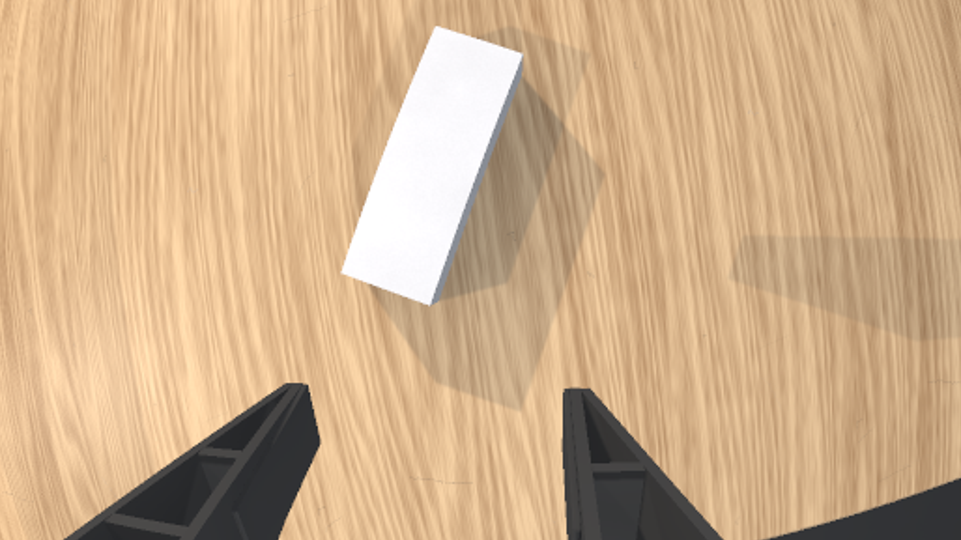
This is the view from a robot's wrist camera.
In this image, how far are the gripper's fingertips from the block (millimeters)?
about 100 mm
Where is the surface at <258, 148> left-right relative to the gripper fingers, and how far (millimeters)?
left by 82 mm
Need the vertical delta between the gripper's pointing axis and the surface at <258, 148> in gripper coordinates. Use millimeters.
up by 29 mm
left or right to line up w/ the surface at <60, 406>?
left
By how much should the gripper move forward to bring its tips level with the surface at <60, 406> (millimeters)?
about 79 mm
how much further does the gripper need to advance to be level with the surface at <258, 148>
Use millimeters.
about 119 mm
